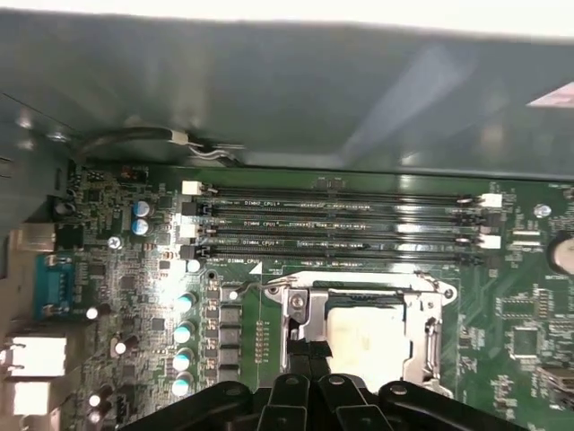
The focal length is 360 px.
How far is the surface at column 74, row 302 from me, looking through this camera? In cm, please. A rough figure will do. 18cm
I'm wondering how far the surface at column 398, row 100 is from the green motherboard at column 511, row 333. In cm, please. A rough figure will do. 17cm
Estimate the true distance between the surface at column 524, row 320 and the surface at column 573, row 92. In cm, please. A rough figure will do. 16cm
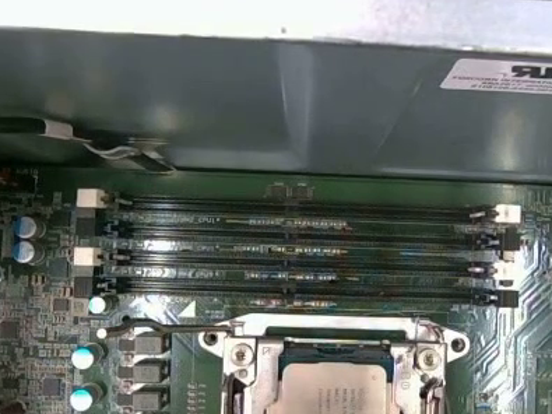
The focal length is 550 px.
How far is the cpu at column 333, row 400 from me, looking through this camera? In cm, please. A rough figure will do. 20cm
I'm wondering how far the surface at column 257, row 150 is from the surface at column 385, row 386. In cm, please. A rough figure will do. 10cm
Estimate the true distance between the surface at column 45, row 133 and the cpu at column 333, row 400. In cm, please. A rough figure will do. 13cm
